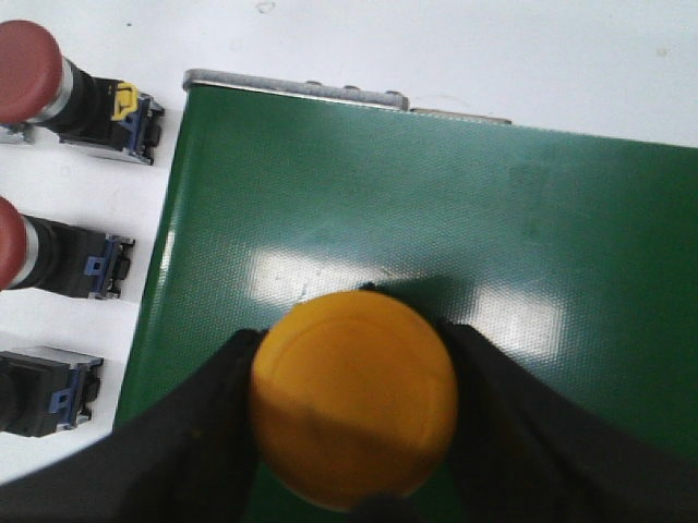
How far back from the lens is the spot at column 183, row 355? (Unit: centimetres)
17.4 centimetres
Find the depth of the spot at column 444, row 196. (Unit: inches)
6.6 inches
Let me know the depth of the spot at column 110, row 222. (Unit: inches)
10.1 inches
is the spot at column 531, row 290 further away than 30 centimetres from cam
No
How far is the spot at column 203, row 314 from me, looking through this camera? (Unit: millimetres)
175 millimetres
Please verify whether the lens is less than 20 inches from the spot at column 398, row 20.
Yes
